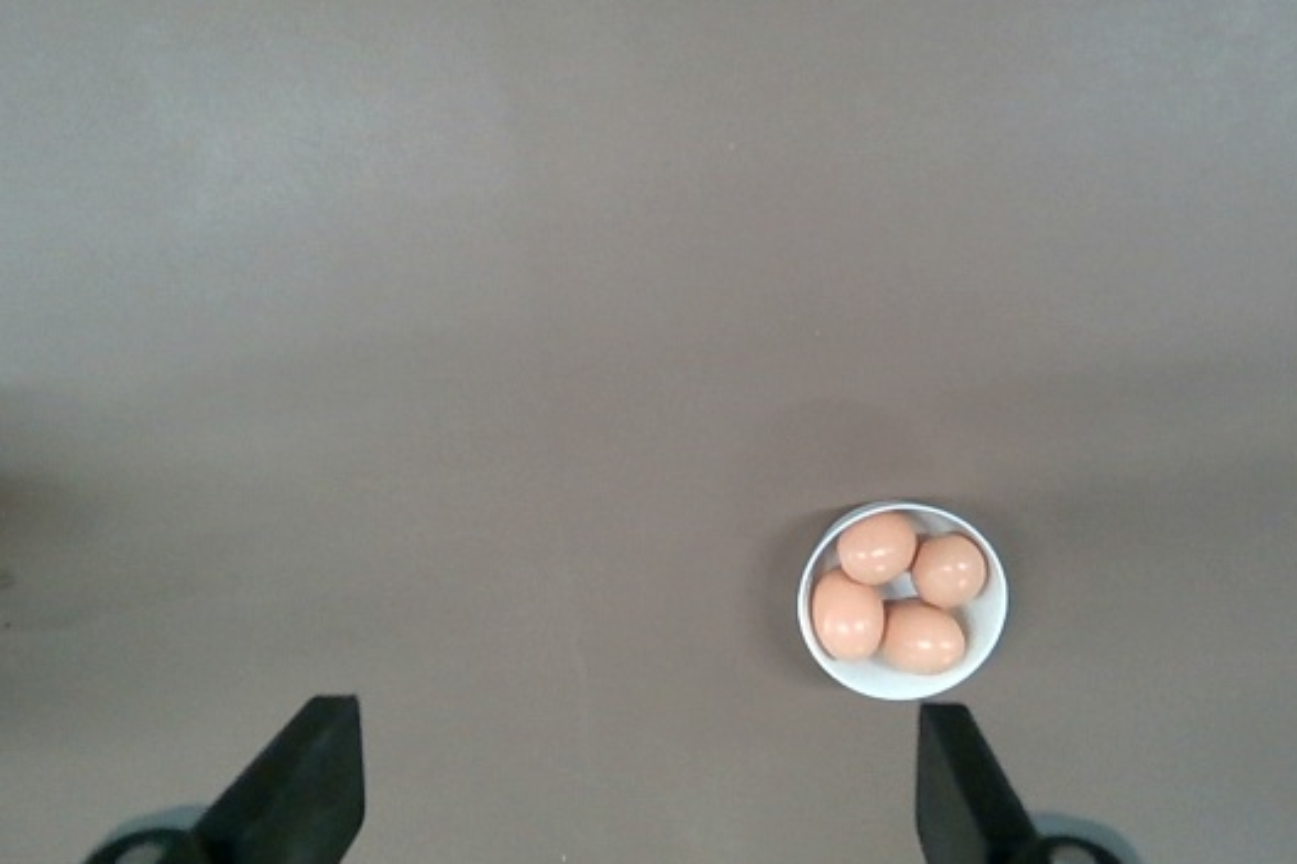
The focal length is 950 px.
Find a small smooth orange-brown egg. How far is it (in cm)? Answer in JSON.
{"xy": [953, 569], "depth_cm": 52.7}
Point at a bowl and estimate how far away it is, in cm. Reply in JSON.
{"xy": [869, 679], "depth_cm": 54.2}
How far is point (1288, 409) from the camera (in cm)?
55.5
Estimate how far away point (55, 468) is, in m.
0.58
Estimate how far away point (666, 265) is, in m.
0.55
